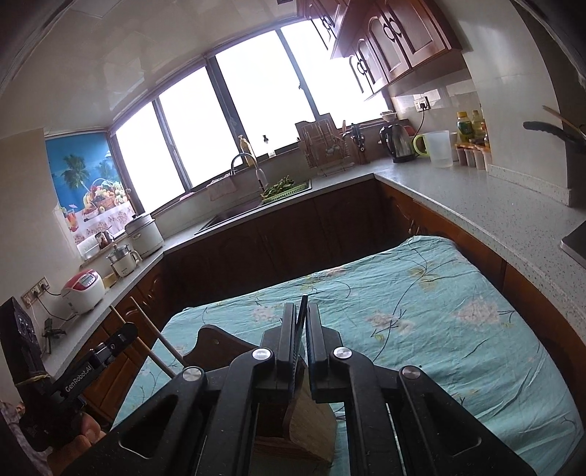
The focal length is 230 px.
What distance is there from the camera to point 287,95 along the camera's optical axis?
59.64 inches

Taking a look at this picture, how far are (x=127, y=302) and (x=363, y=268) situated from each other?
1183 millimetres

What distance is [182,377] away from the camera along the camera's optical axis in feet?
0.191

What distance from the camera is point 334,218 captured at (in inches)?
47.22

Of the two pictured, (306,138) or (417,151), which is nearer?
(417,151)

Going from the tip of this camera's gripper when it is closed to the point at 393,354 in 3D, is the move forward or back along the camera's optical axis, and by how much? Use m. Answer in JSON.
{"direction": "forward", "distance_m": 0.140}

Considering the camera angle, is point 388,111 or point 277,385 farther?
point 388,111

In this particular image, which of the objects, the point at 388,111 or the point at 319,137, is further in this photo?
the point at 388,111

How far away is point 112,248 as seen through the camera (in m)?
1.364

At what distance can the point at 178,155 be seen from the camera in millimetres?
1741

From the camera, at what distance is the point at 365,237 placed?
1.237 metres

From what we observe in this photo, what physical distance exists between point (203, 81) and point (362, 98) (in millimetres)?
1365

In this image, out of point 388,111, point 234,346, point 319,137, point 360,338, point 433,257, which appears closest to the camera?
point 234,346

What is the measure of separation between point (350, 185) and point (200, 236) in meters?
0.909

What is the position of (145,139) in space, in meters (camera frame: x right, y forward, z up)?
(-1.484, 1.643, 1.095)

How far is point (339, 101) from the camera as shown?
1518mm

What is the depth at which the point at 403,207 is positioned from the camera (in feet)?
2.738

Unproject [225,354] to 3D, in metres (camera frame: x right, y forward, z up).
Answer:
(-0.062, 0.175, -0.090)

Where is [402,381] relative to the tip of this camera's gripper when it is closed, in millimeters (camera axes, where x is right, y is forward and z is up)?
(32, -73, -4)

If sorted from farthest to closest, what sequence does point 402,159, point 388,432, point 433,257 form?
point 402,159
point 433,257
point 388,432

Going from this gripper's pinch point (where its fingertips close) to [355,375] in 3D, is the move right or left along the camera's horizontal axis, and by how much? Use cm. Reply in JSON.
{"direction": "right", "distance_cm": 1.7}

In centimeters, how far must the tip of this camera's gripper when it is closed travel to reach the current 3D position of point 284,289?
39.4

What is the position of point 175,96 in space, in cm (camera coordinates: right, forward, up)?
(-112.2, 149.0, 142.4)

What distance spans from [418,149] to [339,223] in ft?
1.897

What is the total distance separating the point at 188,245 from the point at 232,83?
4.596 feet

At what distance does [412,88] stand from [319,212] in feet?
3.618

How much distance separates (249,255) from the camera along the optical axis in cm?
131.7
